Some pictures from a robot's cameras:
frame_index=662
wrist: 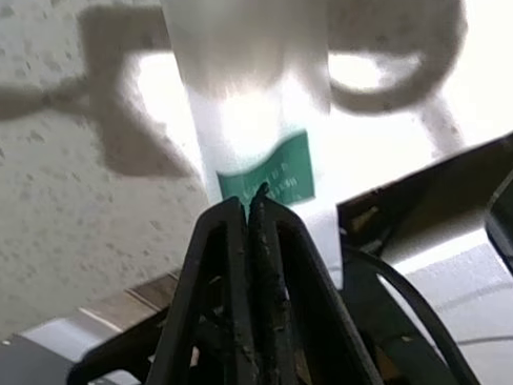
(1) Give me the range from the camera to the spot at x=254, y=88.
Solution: 15.9 centimetres.
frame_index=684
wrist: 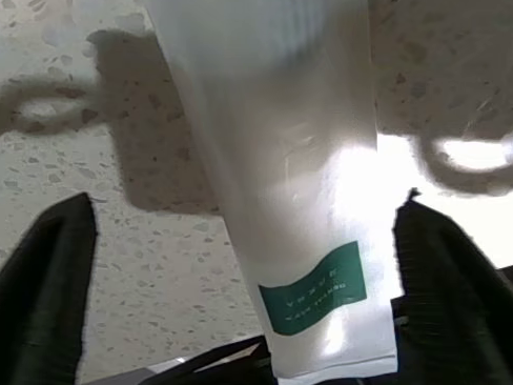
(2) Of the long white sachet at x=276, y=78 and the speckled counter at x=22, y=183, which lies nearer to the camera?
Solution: The long white sachet.
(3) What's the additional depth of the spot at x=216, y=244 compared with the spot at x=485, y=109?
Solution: 4.0 centimetres.
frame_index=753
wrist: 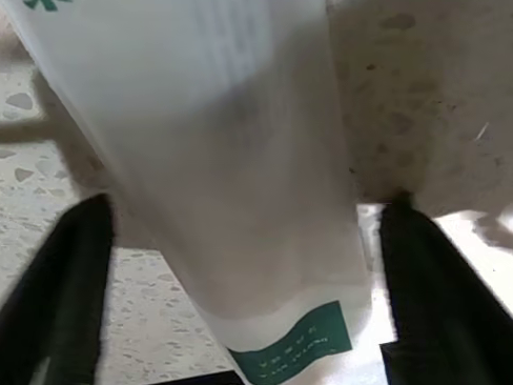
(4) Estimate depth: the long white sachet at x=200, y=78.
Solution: 8.0 centimetres.
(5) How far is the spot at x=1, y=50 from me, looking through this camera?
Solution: 10.2 centimetres.
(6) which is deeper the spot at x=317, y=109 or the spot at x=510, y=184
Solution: The spot at x=510, y=184.
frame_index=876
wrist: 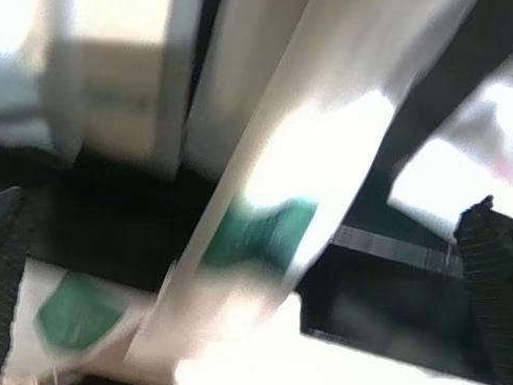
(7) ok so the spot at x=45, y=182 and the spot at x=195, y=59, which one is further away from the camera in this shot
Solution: The spot at x=45, y=182.
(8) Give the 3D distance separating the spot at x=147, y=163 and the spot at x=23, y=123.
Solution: 4.0 centimetres.
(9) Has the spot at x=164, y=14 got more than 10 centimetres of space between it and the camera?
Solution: Yes.
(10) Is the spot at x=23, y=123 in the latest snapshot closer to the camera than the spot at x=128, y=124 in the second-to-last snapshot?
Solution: No.
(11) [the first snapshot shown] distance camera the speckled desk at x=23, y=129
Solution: 18.5 centimetres.
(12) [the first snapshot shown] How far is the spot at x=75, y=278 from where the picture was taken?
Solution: 24.2 centimetres.
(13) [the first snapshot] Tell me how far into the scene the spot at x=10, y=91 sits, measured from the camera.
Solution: 17.5 centimetres.
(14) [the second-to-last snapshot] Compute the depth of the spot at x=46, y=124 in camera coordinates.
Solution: 11.3 centimetres.
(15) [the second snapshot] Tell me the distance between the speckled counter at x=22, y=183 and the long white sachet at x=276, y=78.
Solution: 7.8 centimetres.
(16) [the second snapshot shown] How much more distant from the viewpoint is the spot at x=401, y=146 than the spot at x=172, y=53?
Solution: 3.6 centimetres.
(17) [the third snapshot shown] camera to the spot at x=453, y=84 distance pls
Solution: 10.1 centimetres.
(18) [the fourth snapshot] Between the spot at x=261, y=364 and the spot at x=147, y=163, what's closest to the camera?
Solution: The spot at x=147, y=163.
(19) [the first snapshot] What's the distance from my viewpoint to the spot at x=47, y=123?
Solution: 18.4 centimetres.
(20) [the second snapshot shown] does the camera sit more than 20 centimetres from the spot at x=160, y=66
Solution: No.
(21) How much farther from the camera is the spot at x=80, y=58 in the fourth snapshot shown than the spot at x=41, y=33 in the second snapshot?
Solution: 5.8 centimetres.
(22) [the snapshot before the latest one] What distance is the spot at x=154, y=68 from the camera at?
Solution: 7.8 centimetres.
